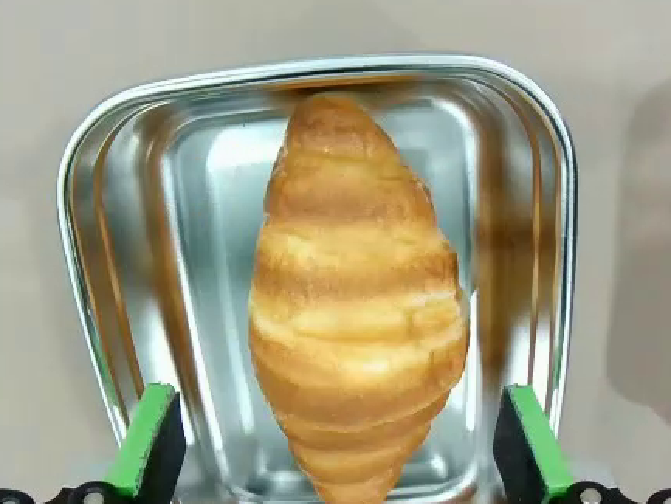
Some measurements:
depth order the bread @ (x=357, y=298) vs the spot at (x=140, y=62) - farther	spot at (x=140, y=62)
range the steel airtight container @ (x=107, y=213) to the spot at (x=451, y=366) (cm)	11
the steel airtight container @ (x=107, y=213) observed depth (cm)	15
depth order the spot at (x=95, y=421) vs the spot at (x=557, y=120) - farther	spot at (x=95, y=421)
the spot at (x=451, y=366) camera distance (cm)	16
